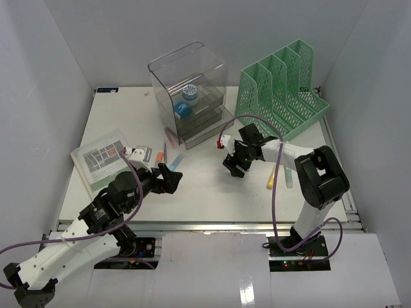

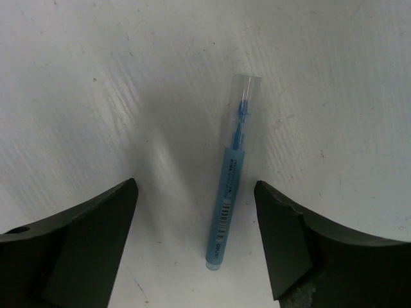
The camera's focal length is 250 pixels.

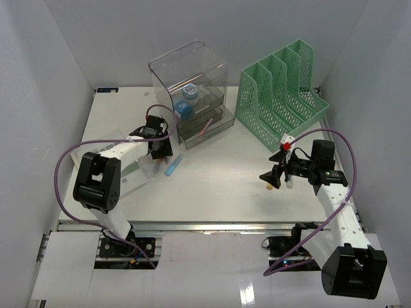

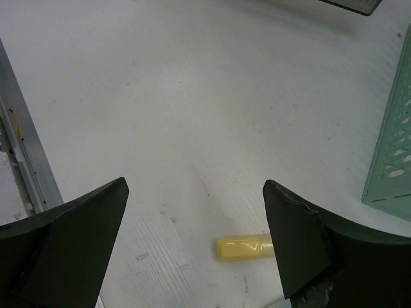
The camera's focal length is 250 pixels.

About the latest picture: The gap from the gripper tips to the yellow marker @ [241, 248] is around 14.0 centimeters.
